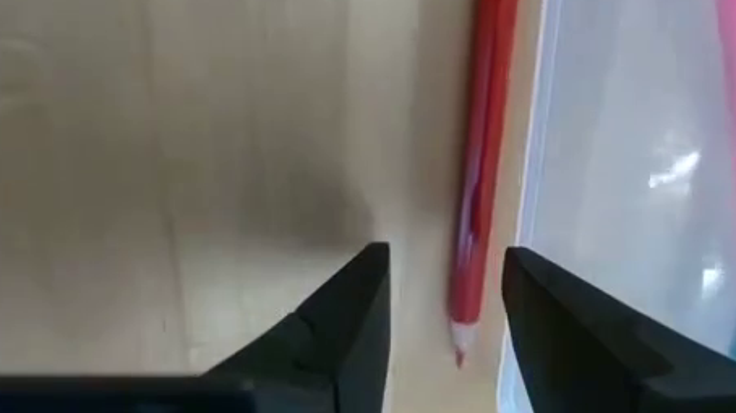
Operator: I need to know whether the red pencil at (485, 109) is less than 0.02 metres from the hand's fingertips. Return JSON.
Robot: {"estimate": false}
